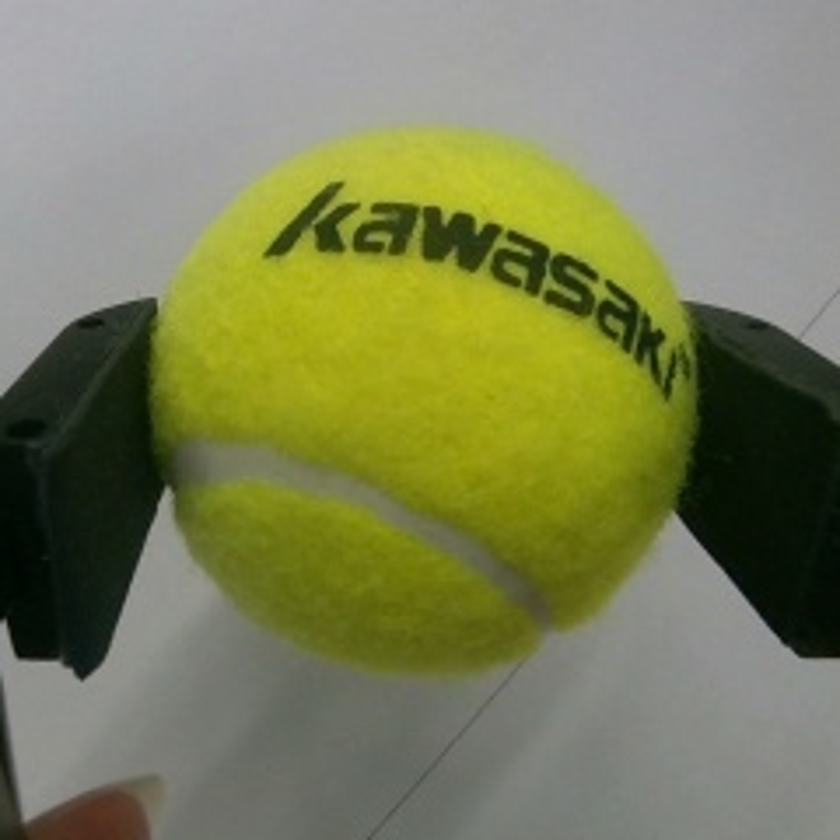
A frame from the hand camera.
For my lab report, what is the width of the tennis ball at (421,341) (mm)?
roughly 65 mm
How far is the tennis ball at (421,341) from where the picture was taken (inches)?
roughly 3.1 in
